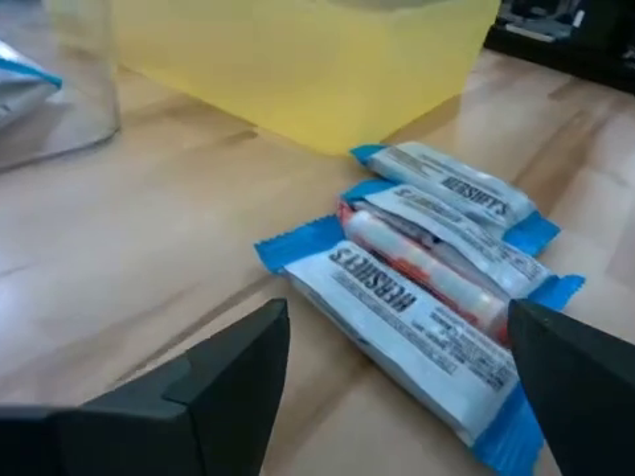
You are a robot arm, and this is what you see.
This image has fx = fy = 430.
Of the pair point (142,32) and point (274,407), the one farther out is point (142,32).
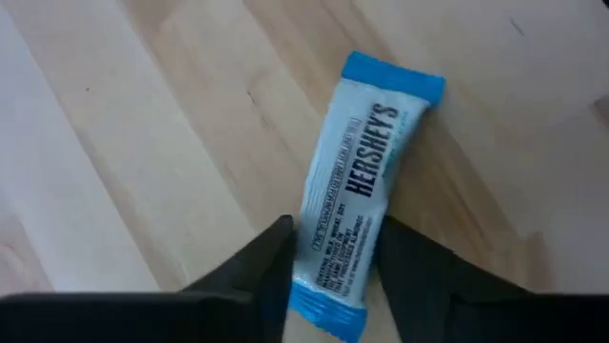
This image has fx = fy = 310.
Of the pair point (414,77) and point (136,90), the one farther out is point (136,90).
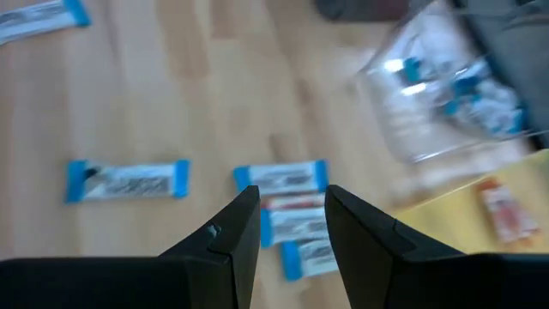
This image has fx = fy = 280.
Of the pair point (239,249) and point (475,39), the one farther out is point (475,39).
